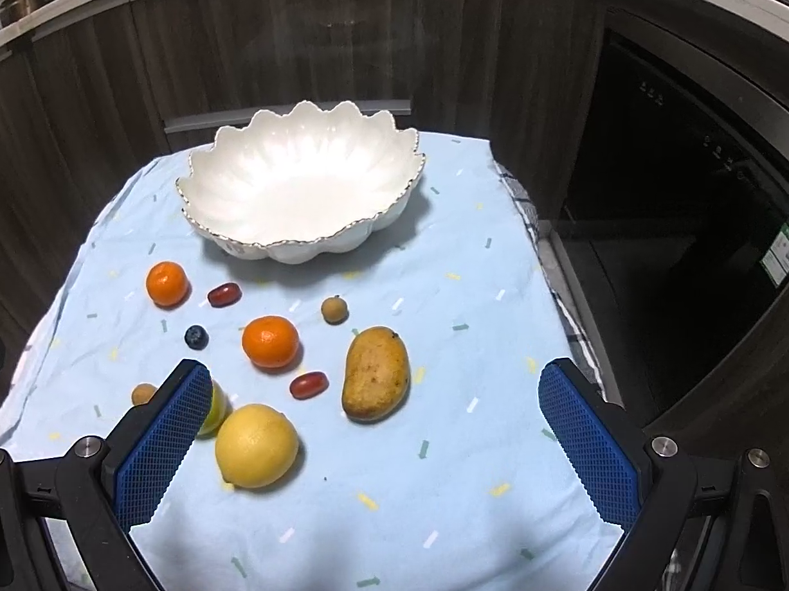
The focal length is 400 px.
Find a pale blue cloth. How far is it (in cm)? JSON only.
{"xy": [433, 478], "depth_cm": 24.2}
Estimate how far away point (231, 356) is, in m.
0.323
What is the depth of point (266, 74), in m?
0.755
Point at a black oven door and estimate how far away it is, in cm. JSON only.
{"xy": [690, 189], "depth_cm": 45.3}
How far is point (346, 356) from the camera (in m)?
0.325
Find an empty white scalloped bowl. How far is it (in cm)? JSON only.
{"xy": [298, 189], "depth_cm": 49.2}
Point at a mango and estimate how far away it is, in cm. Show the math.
Position in the image: (375, 372)
Edge pixels: (344, 372), (410, 379)
Span in pixels = √((410 − 344)² + (379 − 372)²) = 66 px
True span ≈ 4.9 cm
Distance from the camera = focal length × true span ÷ span in pixels = 400 × 4.9 ÷ 66 = 29.7 cm
